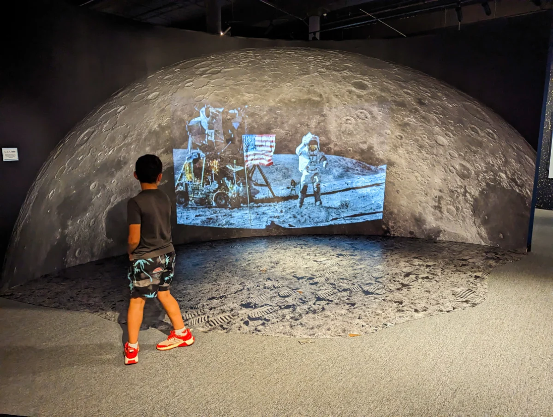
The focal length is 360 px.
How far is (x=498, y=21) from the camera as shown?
17.2 feet

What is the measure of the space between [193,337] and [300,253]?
2.85m

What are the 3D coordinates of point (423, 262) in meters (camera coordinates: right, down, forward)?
(2.04, 0.76, 5.04)

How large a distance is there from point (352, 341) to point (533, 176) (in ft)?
13.6

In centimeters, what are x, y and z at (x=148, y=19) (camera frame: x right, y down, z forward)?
(-212, -312, 601)

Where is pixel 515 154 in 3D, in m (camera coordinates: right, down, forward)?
(3.55, -0.80, 5.39)

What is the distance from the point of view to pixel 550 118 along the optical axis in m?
8.41

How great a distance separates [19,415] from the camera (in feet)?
6.97

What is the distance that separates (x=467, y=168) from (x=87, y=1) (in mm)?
6187

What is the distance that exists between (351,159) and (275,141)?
4.69ft

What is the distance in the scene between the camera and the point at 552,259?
16.9ft

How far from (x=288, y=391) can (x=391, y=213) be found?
16.3ft

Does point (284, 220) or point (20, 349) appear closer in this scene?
point (20, 349)

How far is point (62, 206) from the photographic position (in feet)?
15.0

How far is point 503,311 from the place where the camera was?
3457 millimetres

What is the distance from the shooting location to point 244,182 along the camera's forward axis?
6492 millimetres

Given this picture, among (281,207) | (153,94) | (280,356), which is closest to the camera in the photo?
(280,356)

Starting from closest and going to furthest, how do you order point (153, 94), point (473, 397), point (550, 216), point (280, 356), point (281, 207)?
point (473, 397)
point (280, 356)
point (153, 94)
point (281, 207)
point (550, 216)

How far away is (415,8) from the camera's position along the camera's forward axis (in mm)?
6348

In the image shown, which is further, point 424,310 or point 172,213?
point 172,213

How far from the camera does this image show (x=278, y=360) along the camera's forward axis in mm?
2688

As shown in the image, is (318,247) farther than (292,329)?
Yes

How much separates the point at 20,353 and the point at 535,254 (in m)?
6.38
